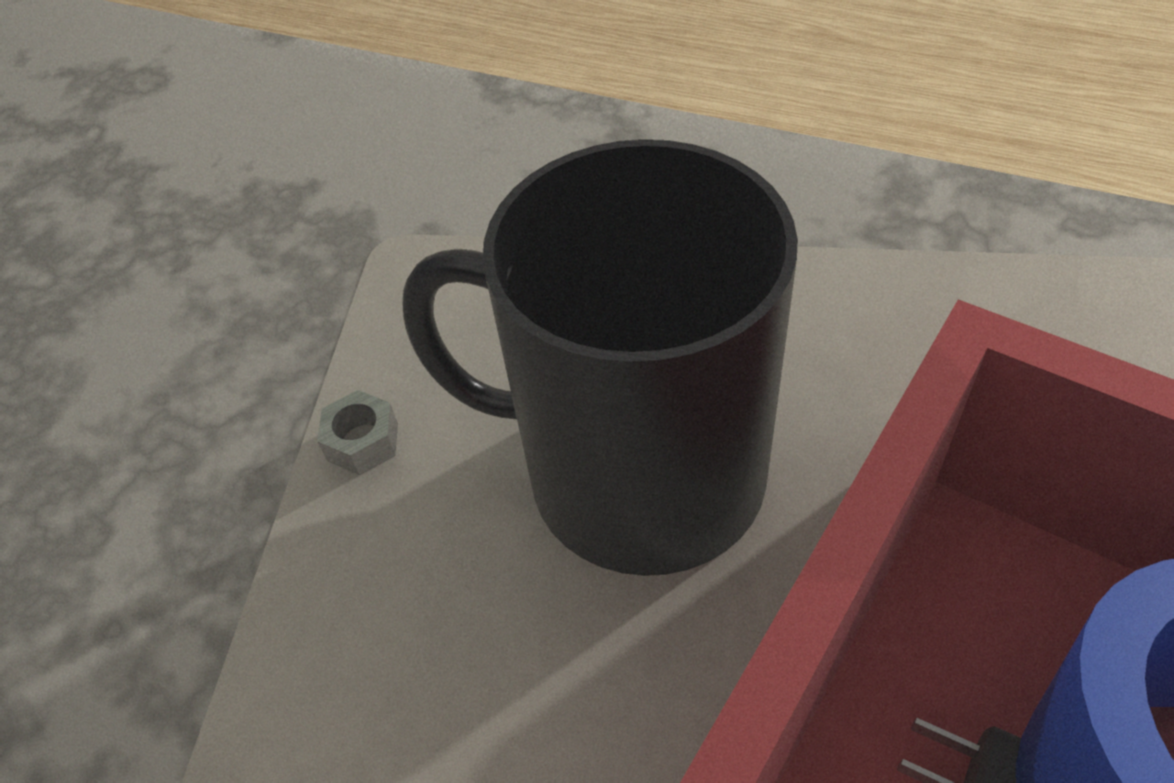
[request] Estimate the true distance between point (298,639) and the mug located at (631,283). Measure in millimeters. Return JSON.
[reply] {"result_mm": 162}
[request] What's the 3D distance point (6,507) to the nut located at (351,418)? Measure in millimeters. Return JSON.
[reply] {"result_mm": 131}
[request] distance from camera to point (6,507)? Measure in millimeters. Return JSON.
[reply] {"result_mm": 367}
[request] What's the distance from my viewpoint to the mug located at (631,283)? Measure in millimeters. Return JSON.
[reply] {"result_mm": 336}
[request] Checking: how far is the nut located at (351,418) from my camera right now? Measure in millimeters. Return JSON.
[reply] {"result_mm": 372}
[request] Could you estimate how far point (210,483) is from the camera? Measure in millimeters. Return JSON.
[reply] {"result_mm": 367}
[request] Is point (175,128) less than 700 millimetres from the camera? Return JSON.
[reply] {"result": true}
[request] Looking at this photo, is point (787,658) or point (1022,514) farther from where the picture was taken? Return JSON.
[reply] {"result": "point (1022,514)"}
